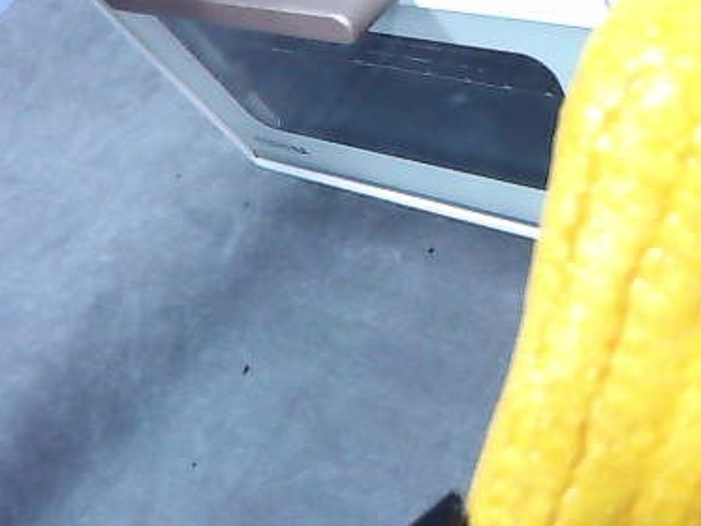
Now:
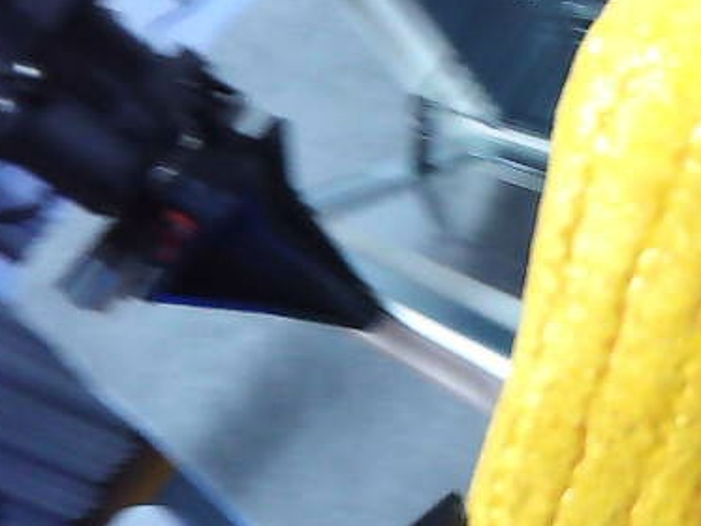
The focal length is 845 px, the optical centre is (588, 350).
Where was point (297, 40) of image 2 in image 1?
[58, 51]
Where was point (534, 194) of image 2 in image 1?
[328, 202]
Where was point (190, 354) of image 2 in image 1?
out of view
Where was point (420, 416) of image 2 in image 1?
[215, 443]
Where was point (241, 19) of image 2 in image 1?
out of view
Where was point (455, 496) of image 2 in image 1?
on the gripper
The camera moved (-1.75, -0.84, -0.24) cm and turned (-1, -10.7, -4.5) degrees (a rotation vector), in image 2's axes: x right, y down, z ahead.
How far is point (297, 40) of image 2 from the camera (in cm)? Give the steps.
In image 1: (58, 51)
Lens distortion: small
Without the rotation = (58, 51) rotated by (1, 10.7, 4.5) degrees = (277, 30)
Parallax in x = 277 - 297 = -20 px
Pixels from centre = 277 - 588 = -311 px
Depth = (focal length * move right - pixels from centre * move ahead) / parallax = (845 * (-1.75) - (-311) * (-0.24)) / (-20) = (-1478.75 - 74.64) / (-20) = -1553.39 / (-20) = 77.7 cm
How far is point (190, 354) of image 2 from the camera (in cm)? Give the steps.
In image 1: out of view, so can't triangulate
Depth by eye: about 61.8 cm
